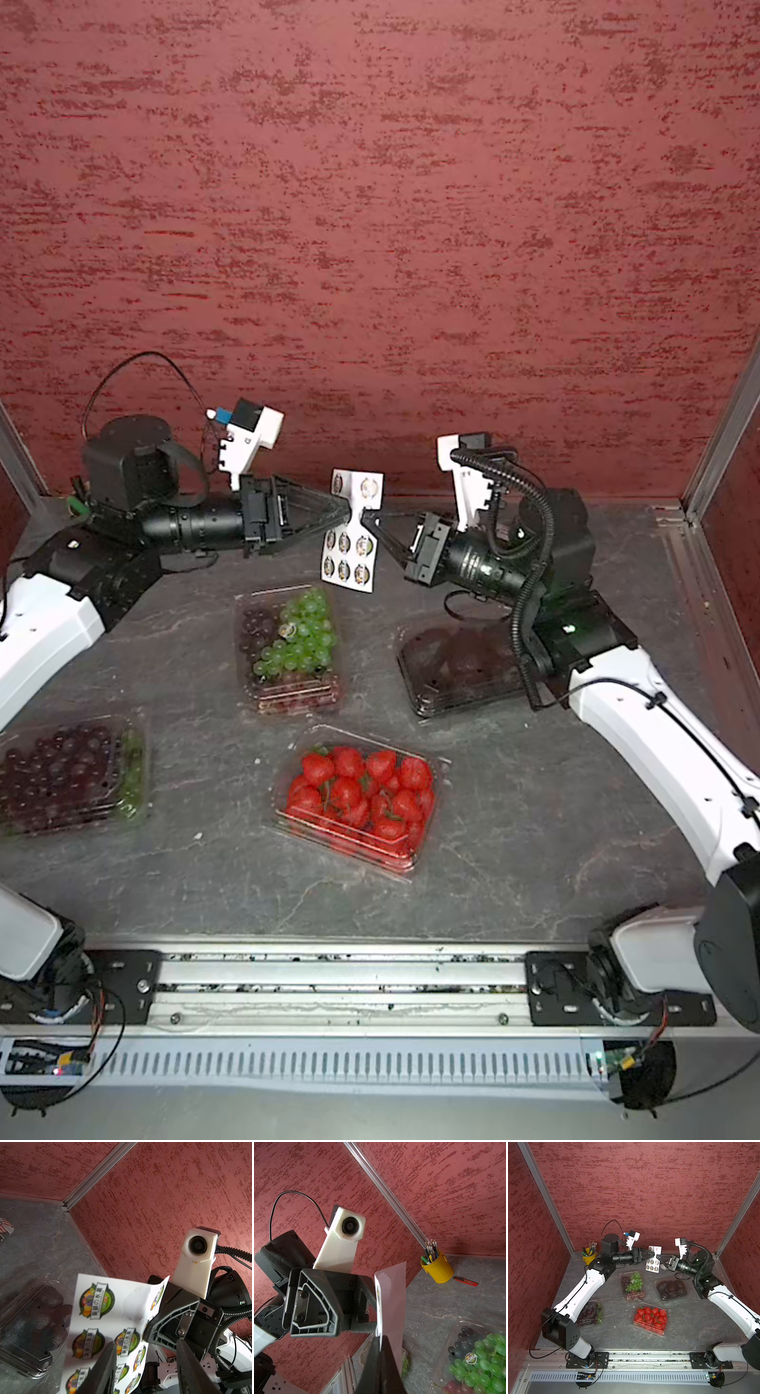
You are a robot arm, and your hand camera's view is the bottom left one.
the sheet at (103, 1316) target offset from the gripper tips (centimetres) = 2.6 left, 2.4 up, 0.1 forward
